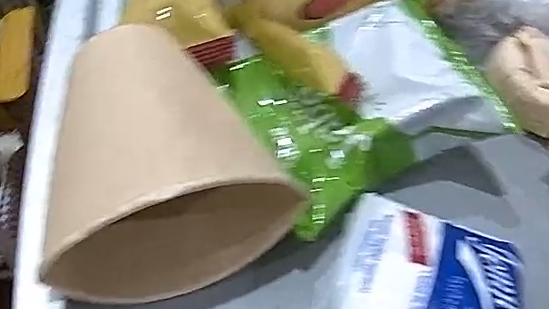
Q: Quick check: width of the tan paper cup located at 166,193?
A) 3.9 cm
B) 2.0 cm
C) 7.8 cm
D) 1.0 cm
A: C)
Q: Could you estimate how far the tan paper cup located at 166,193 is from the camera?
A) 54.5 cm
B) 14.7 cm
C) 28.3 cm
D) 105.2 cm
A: B)
